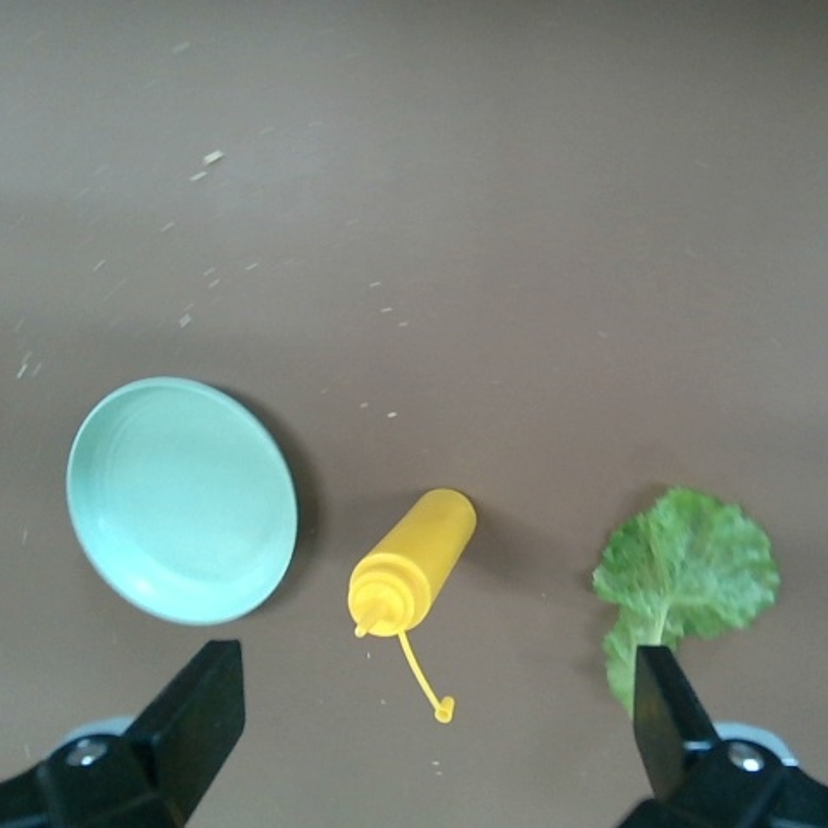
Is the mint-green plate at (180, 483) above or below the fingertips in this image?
Above.
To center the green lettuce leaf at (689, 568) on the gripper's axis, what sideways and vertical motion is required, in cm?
Right by 15.1 centimetres, down by 7.7 centimetres.
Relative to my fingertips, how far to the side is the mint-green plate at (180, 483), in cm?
Left by 23.5 centimetres.
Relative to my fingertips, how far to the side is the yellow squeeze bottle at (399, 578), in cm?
Left by 3.5 centimetres.
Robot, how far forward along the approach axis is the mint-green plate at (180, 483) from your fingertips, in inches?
14.7 inches.
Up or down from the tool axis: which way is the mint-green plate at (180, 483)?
Down.
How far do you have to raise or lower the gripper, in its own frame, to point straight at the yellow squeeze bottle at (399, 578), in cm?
Down by 4.8 centimetres.
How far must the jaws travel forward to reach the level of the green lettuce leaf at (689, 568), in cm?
28.4 centimetres.
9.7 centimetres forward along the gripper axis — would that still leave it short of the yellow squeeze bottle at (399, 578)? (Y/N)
Y.
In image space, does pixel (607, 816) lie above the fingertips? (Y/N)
N.
